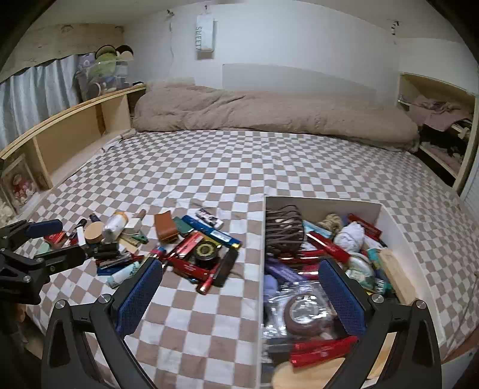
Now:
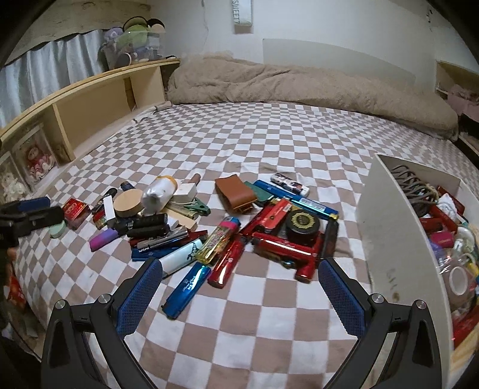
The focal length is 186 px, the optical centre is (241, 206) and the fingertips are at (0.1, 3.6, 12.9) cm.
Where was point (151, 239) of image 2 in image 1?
[108, 260]
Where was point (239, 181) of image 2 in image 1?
[170, 217]
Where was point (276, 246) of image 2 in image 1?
[184, 268]
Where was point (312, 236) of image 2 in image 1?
[213, 261]
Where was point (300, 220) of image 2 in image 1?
[203, 250]
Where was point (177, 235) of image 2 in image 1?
[124, 258]
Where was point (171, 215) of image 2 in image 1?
[122, 243]
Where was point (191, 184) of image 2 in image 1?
[137, 219]
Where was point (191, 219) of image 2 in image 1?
[135, 246]
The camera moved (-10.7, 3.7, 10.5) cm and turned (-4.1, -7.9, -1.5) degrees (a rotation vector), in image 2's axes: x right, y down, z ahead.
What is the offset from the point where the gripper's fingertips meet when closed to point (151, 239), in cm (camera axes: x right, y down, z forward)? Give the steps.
Match in image 1: (108, 260)
Lens distortion: too large to triangulate
Depth ~ 24.3 cm
Right of the camera ~ -13.0 cm
Down from the camera ~ 4.8 cm
Offset = (right, down, depth) - fingertips = (-13.0, 4.8, 24.3) - (0.1, 3.6, 12.9) = (-13.1, 1.2, 11.4) cm
Between the fingers? no
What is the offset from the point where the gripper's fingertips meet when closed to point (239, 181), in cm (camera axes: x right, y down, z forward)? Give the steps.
Match in image 1: (170, 217)
Lens distortion: too large to triangulate
Depth ~ 33.1 cm
Right of the camera = (x - centre x) * depth / focal length = (239 - 241) * 33.1 / 186 = -0.4 cm
Down from the camera = (y - centre y) * depth / focal length = (181 - 206) * 33.1 / 186 = -4.4 cm
Offset = (right, down, depth) - fingertips = (-0.4, -4.4, 33.1) - (0.1, 3.6, 12.9) = (-0.5, -8.0, 20.2) cm
Between the fingers? no
